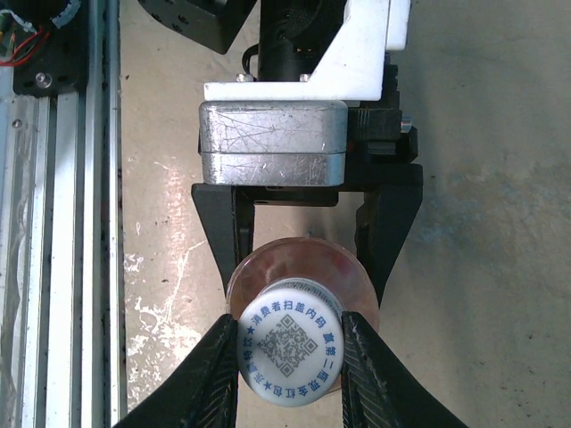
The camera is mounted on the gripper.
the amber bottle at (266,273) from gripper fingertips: 4.1 centimeters
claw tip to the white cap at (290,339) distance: 0.7 centimeters
